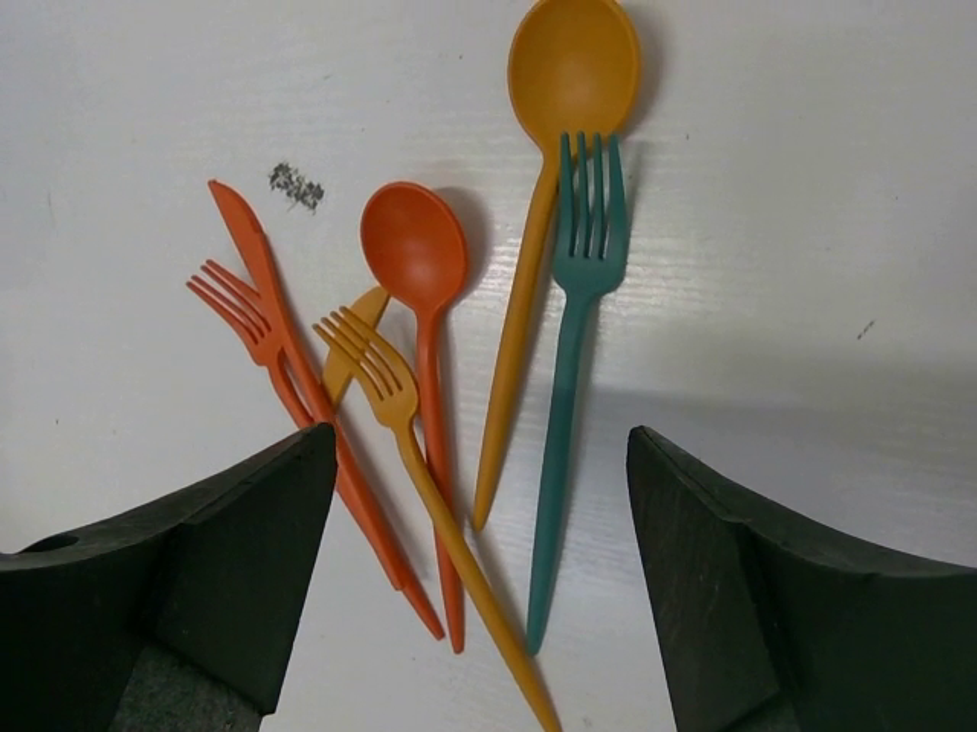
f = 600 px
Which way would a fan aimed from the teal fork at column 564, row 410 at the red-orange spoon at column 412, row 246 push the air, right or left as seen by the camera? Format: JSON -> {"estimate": "left"}
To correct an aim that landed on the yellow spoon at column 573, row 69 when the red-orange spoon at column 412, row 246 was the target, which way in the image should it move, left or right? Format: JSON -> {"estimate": "left"}
